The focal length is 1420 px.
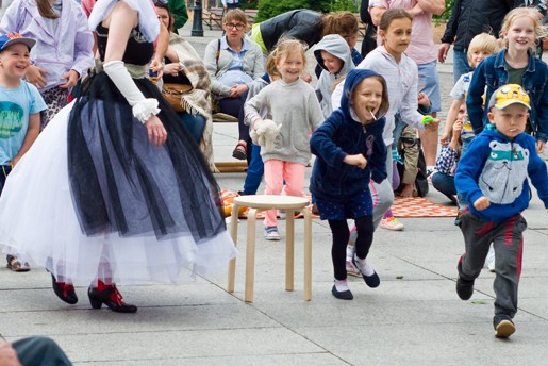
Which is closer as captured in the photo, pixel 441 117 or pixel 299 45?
pixel 299 45

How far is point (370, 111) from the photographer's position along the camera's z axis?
26.0 feet

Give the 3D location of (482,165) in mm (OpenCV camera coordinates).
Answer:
(1062, -90, 7284)

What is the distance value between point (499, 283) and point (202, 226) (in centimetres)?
150

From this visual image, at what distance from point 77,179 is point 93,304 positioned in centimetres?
79

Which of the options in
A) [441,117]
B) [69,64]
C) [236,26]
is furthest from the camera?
[441,117]

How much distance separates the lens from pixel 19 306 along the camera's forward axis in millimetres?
7416

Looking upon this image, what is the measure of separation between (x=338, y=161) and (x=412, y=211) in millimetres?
3849

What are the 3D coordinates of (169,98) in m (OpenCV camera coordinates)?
(-0.81, -0.66, 10.99)

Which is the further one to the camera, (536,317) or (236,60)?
(236,60)

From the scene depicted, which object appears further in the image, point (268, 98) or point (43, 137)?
point (268, 98)

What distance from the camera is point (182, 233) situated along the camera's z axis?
23.1ft

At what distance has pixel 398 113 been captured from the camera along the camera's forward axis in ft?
32.8

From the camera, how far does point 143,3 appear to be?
713 cm

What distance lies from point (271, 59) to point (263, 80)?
95.4 inches

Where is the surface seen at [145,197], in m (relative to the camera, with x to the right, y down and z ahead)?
(-0.64, 0.07, 7.02)

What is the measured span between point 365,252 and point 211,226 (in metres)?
1.22

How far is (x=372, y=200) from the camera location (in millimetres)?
8311

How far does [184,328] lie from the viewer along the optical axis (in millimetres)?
7048

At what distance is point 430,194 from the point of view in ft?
40.9

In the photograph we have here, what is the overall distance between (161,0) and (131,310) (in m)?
4.39

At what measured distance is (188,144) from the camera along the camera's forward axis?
728 centimetres

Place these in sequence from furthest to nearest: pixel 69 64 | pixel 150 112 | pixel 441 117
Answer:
pixel 441 117
pixel 69 64
pixel 150 112
